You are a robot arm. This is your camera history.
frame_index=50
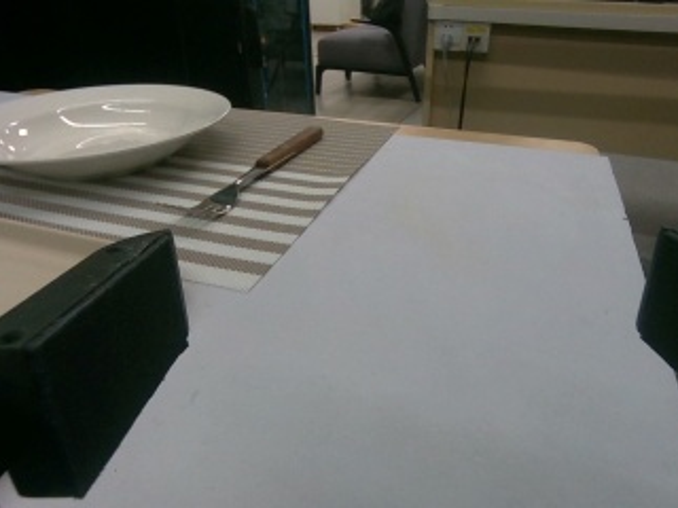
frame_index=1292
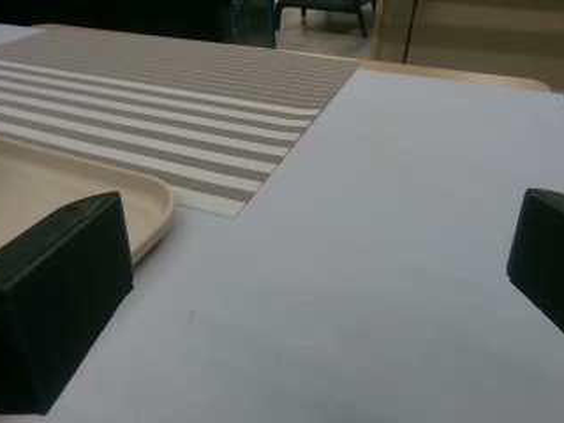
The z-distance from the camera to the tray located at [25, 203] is 0.224 m.
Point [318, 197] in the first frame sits 0.331 m from the camera.
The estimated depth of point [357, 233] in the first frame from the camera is 0.286 m.
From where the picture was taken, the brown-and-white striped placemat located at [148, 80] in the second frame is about 0.392 m away.
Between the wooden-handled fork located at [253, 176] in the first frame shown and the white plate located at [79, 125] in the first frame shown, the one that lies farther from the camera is the white plate.
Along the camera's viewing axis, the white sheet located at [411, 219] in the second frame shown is 0.210 m out.
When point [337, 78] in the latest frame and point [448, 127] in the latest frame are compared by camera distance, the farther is point [337, 78] in the latest frame.
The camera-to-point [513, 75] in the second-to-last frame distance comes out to 1.389 m.
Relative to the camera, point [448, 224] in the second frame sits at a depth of 0.205 m.
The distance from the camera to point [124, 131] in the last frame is 0.302 m.
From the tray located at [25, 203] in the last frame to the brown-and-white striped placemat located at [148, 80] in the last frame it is 0.212 m.
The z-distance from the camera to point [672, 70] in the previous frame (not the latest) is 1.233 m.
